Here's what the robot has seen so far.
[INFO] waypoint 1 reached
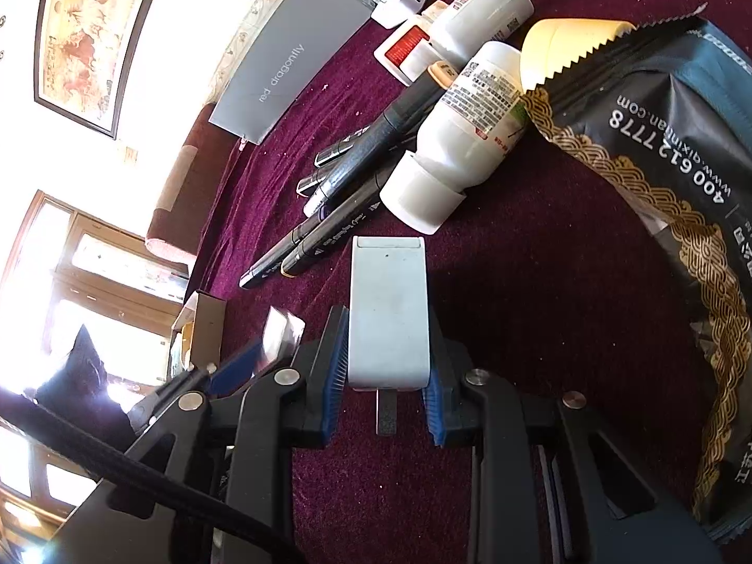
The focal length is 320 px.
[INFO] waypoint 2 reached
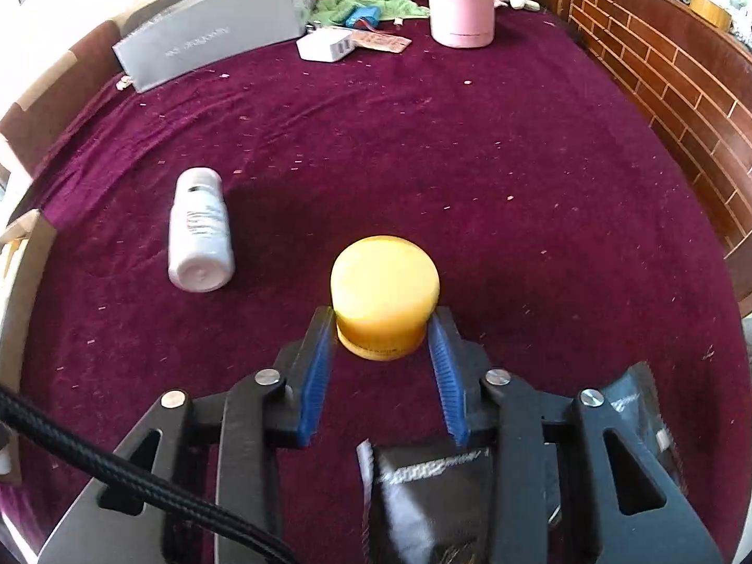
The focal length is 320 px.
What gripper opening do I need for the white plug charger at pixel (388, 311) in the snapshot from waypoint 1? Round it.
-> 2 cm
